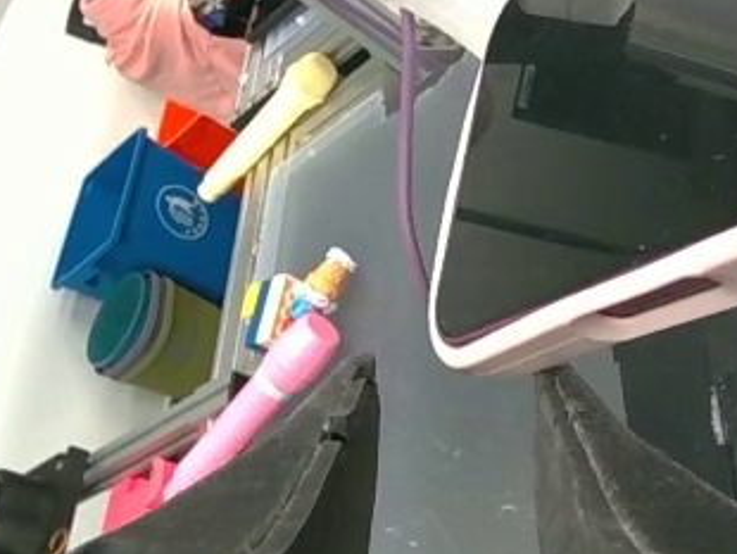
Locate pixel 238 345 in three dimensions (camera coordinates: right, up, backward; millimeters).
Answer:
(-118, -63, -882)

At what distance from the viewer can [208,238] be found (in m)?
2.504

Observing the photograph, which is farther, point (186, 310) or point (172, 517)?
point (186, 310)

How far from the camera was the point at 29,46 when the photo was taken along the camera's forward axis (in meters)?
2.743

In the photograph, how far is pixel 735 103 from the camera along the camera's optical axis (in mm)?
100

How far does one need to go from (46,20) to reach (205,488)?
2973 mm

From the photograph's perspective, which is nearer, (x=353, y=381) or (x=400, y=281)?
(x=353, y=381)

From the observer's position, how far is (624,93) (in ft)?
0.408

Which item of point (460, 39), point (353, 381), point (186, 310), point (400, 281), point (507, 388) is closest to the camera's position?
point (353, 381)

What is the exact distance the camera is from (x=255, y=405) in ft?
2.575

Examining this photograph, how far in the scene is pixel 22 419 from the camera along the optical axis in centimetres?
233.1

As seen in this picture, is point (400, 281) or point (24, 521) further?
point (24, 521)

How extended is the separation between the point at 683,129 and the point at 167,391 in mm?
2378

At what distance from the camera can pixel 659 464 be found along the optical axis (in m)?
0.096

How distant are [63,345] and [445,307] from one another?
8.081ft

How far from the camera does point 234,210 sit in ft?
8.629

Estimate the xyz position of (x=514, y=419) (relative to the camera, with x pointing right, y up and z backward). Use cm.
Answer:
(9.3, -9.0, -58.5)

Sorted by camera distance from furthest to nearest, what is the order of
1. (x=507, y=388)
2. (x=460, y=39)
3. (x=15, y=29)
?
(x=15, y=29), (x=507, y=388), (x=460, y=39)

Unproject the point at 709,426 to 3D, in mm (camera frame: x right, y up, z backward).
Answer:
(177, -78, -471)

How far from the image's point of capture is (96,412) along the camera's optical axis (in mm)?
2451

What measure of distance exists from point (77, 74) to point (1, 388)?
0.986 metres

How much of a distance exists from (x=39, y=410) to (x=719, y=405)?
2.146 meters

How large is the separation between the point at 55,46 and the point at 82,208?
0.541 metres
